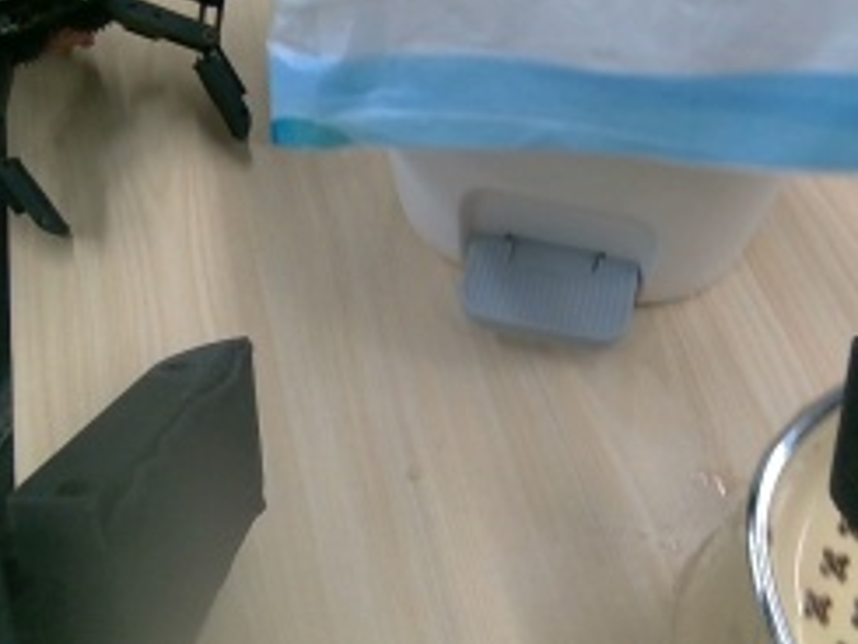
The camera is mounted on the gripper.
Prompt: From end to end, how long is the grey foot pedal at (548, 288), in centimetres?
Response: 6.6 centimetres

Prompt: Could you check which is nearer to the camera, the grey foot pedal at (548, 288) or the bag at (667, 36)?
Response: the bag

